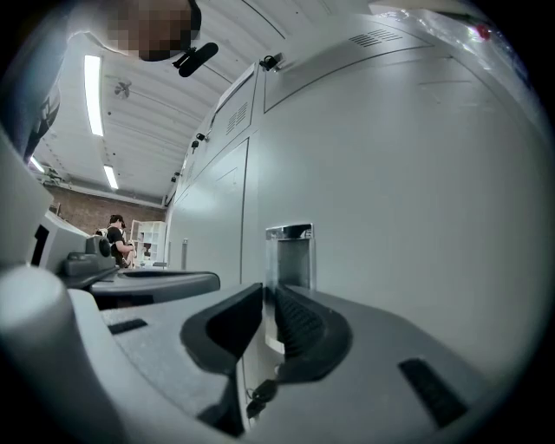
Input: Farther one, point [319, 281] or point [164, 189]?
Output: point [164, 189]
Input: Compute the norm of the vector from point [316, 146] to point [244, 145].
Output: approximately 115 millimeters
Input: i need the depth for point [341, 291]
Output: approximately 87 millimeters
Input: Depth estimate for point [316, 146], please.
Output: approximately 113 millimeters
